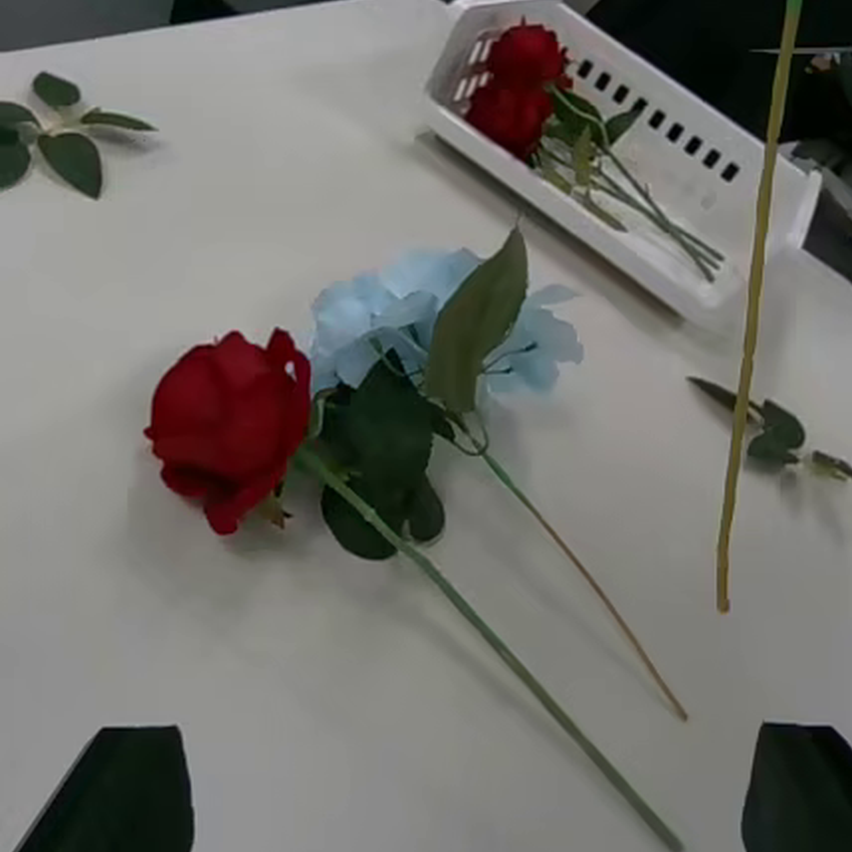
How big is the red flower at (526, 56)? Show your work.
True span ≈ 7.1 cm
Edges: (488, 59), (565, 54)
Span in the image = √((565 − 488)² + (59 − 54)²) = 77 px
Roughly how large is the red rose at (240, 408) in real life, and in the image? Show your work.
True span ≈ 8.6 cm
Edges: (169, 487), (295, 349)
Span in the image = √((295 − 169)² + (487 − 349)²) = 187 px
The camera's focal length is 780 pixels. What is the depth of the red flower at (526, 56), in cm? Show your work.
Distance = focal length × true span ÷ span in the image = 780 × 7.1 ÷ 77 = 71.9 cm
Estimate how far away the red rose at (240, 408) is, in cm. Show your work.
Distance = focal length × true span ÷ span in the image = 780 × 8.6 ÷ 187 = 35.9 cm
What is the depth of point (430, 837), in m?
0.306
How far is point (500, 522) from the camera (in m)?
0.440
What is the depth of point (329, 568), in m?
0.371
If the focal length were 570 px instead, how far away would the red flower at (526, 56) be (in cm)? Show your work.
Distance = focal length × true span ÷ span in the image = 570 × 7.1 ÷ 77 = 52.6 cm
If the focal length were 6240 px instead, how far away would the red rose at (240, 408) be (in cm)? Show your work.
Distance = focal length × true span ÷ span in the image = 6240 × 8.6 ÷ 187 = 287.0 cm
